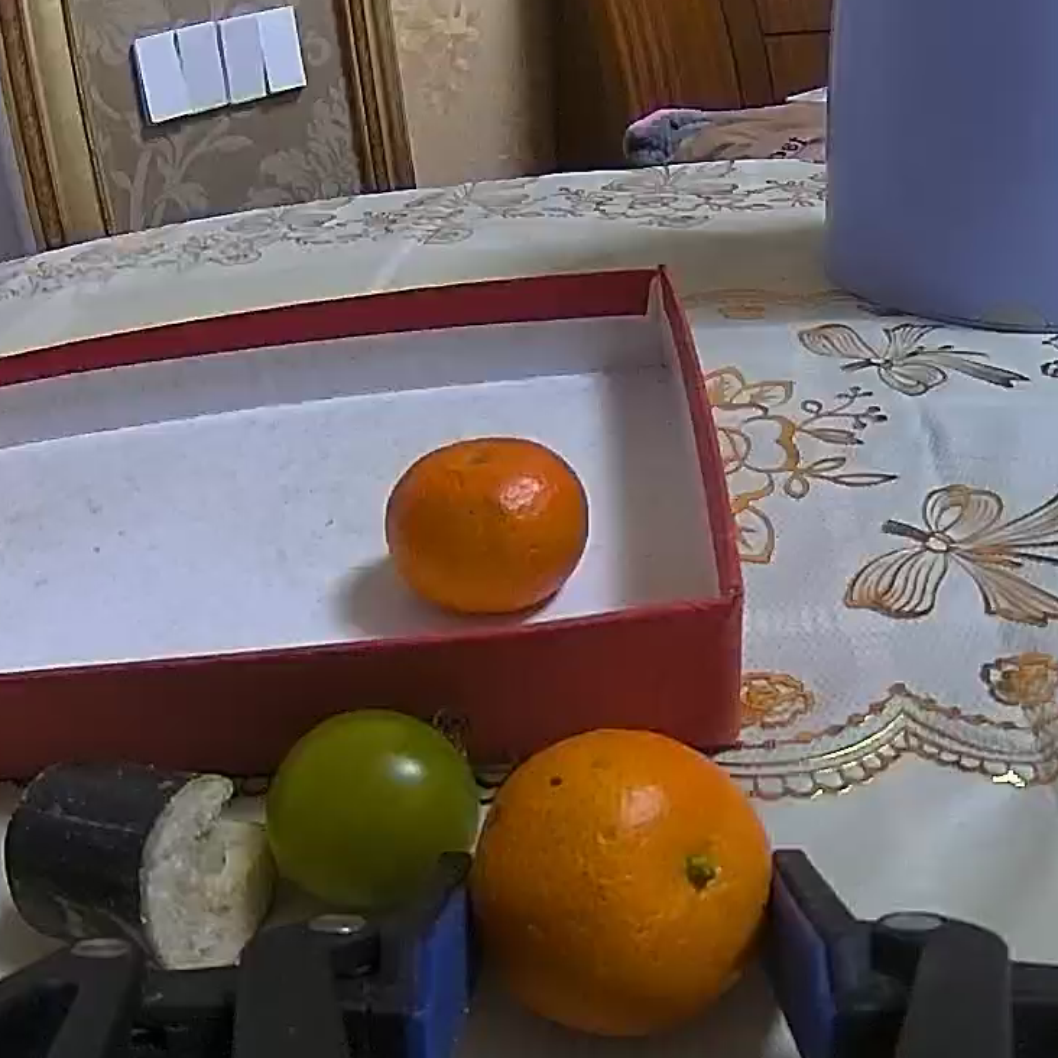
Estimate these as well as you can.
The large orange at (620, 862): how wide?
3.5 cm
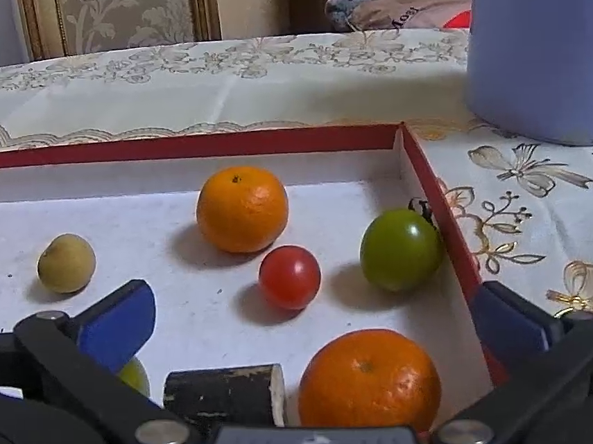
The red cherry tomato: how wide?
2.5 cm
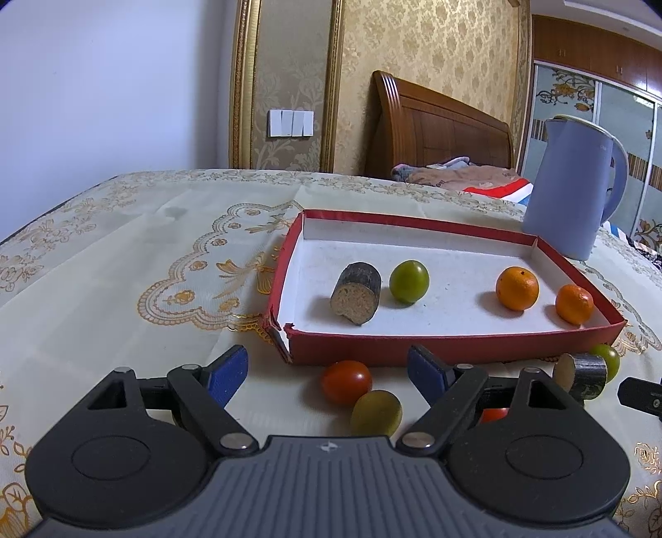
The green fruit at (410, 279): how wide?
3.5 cm
